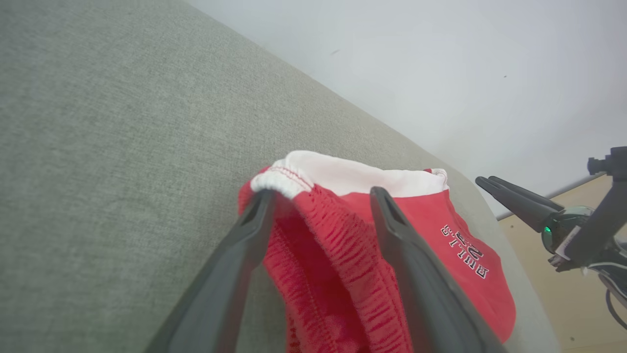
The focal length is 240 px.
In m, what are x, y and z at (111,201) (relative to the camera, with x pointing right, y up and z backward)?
(-0.093, -0.006, -0.105)

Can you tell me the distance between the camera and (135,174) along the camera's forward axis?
0.116 meters

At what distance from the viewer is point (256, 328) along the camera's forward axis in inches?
4.64

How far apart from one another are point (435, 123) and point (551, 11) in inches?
12.71

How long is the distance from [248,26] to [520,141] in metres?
0.897

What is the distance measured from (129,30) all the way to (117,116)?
0.293 feet

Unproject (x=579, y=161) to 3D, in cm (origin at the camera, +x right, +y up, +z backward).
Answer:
(108.2, 10.8, -91.2)

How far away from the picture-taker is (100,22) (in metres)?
0.150

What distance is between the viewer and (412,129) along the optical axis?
679mm

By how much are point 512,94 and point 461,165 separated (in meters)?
0.278

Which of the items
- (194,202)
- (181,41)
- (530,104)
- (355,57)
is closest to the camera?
(194,202)

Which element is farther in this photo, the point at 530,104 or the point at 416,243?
the point at 530,104

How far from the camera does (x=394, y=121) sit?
0.646 meters

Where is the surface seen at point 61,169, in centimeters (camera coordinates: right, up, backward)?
(-11.2, 0.8, -9.8)

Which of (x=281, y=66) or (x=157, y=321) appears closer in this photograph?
(x=157, y=321)

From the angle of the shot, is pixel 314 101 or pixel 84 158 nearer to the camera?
pixel 84 158

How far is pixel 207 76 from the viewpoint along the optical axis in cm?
18.7

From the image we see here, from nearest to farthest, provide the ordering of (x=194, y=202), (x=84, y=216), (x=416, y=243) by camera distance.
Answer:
1. (x=416, y=243)
2. (x=84, y=216)
3. (x=194, y=202)

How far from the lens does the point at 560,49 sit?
0.525 metres

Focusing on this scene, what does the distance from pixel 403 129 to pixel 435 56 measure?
7.90 inches

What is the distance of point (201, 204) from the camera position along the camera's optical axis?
0.425ft

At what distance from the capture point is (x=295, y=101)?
257 millimetres

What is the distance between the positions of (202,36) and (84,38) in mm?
102
